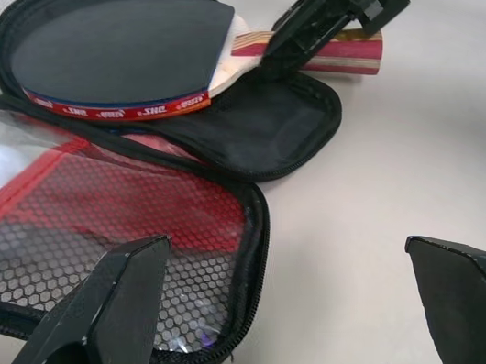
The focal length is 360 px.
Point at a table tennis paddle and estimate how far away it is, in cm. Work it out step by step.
Location: (149, 57)
Edge pixels: (11, 64), (261, 54)
Apparent size = sqrt((261 - 11)^2 + (64 - 54)^2) = 250 px
Real size: about 16.2 cm
Distance from the camera = focal length * real size / apparent size = 360 * 16.2 / 250 = 23.3 cm
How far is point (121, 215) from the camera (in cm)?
16.7
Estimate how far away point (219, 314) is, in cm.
14.2
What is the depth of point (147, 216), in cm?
17.0
